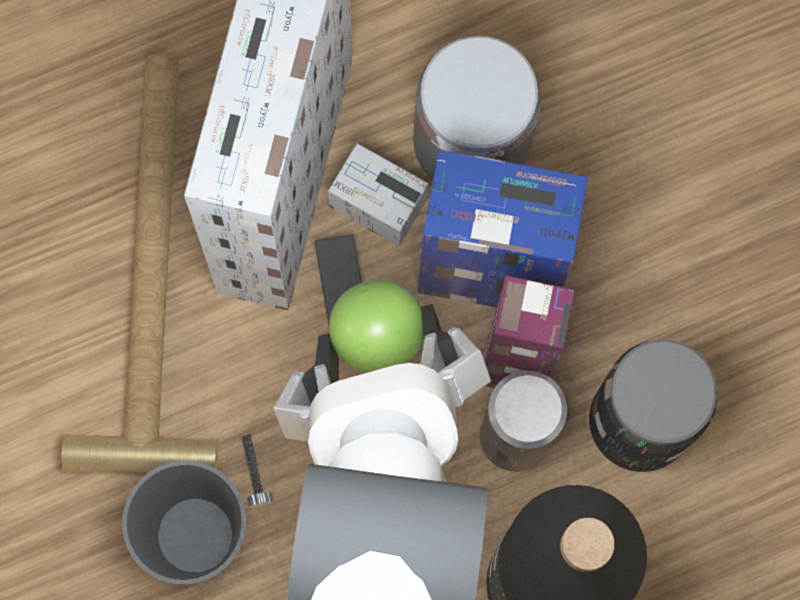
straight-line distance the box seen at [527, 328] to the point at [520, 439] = 0.1 m
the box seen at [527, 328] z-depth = 1.4 m
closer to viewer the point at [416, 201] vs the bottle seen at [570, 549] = The bottle seen at [570, 549]
